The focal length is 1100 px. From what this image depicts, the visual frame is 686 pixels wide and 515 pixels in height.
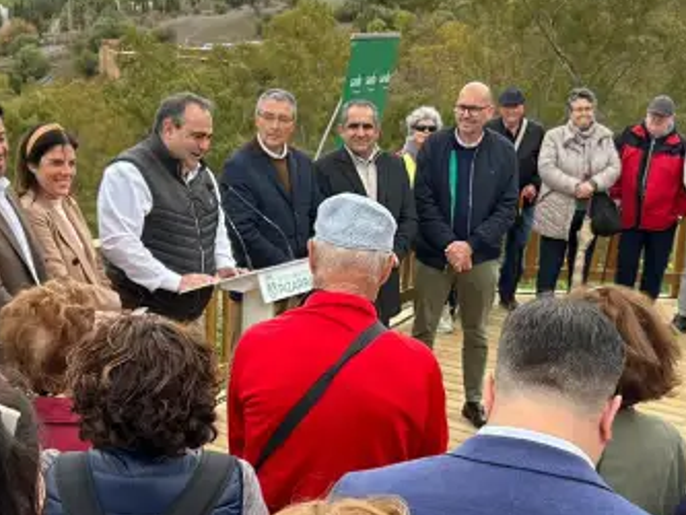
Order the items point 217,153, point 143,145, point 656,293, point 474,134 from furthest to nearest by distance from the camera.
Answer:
point 217,153 → point 656,293 → point 474,134 → point 143,145

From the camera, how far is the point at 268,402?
10.2ft

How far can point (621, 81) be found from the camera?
24.2m

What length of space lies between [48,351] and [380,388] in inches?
36.1

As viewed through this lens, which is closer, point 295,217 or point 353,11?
point 295,217

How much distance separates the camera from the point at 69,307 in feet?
9.95

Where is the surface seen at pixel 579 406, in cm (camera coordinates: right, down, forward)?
(47, 30, 215)

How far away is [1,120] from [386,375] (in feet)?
7.30

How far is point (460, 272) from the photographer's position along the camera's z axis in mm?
6572

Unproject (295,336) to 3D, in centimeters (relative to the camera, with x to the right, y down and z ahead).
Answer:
(-14, 23, 317)

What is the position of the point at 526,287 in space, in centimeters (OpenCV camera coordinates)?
(163, 27, 979)

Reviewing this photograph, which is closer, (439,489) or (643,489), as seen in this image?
(439,489)

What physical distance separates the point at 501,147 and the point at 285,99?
149cm

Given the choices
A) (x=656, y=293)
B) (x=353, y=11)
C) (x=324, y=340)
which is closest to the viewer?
(x=324, y=340)

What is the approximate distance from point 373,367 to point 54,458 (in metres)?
1.04

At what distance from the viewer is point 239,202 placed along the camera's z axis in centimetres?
589

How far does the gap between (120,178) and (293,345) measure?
227 cm

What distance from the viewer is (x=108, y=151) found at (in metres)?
41.6

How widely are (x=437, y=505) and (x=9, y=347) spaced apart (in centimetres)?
153

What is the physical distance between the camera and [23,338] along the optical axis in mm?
3021

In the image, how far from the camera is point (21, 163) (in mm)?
4912

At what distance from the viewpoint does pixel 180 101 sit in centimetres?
519

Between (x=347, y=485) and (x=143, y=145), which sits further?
(x=143, y=145)
